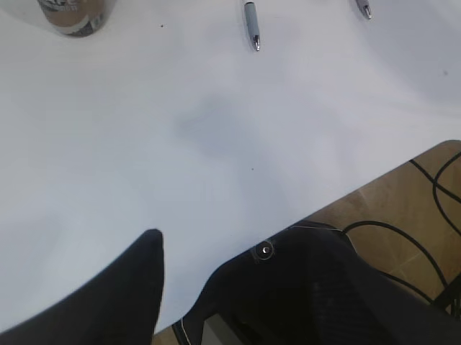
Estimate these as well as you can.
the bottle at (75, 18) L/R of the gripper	Left.
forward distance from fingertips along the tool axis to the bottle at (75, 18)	24.5 centimetres.
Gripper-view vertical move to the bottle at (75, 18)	Up.
